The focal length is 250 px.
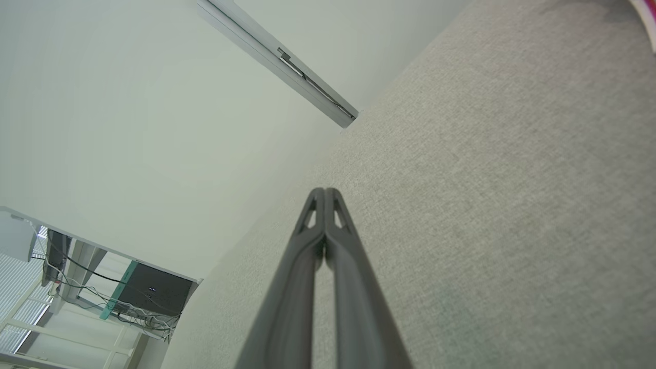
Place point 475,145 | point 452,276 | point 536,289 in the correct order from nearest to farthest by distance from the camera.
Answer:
point 536,289, point 452,276, point 475,145

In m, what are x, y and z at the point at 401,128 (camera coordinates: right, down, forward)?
(0.079, -0.058, 0.270)

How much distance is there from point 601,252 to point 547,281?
26 mm

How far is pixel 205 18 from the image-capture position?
54.4cm

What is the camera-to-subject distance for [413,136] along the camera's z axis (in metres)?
0.244

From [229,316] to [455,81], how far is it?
416mm

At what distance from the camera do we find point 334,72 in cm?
62.9

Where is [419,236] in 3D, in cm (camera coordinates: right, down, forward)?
(6.6, 3.9, 18.0)

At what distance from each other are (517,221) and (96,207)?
3.850 feet

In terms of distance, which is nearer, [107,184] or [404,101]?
[404,101]

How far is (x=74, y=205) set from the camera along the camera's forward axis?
84.7 centimetres

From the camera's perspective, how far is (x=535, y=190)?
0.453 feet

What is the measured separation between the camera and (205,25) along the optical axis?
1.835 feet

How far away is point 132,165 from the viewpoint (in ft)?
2.508

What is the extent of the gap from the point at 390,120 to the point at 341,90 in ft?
1.301

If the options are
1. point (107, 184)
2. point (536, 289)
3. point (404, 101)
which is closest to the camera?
point (536, 289)

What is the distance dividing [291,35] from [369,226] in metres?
0.532

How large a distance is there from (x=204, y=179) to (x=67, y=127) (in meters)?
0.392

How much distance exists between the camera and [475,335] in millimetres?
126

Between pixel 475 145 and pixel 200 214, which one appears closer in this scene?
pixel 475 145

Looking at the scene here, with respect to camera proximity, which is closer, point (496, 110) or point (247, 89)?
point (496, 110)

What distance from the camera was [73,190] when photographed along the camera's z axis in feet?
2.648

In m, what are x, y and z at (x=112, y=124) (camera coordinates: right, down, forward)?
(-0.600, -0.160, 0.682)
